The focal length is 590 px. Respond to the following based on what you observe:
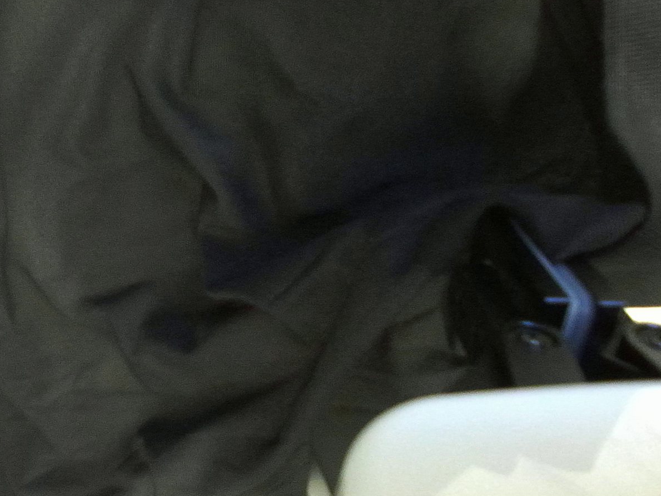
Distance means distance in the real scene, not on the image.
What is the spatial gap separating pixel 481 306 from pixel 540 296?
0.014 meters

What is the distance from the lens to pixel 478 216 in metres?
0.167

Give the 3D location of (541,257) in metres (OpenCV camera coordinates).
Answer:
(0.046, 0.002, 0.140)

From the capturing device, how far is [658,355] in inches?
4.60

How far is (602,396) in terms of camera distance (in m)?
0.086

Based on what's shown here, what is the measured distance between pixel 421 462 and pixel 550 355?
50 mm

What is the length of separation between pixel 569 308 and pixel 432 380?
3.50 inches

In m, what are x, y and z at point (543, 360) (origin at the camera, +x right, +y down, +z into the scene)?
(0.038, 0.020, 0.114)

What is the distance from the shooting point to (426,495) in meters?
0.071

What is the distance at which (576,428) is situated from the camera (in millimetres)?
80

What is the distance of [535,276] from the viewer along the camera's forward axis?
13.2cm

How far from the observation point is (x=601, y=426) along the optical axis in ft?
0.263

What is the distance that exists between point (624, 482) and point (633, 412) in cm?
1.3

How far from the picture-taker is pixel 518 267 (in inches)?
5.41

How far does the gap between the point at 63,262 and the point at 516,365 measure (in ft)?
0.690

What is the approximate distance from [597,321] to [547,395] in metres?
0.048

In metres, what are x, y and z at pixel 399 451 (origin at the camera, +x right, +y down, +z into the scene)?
(0.008, 0.025, 0.076)

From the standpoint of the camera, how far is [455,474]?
7.3cm
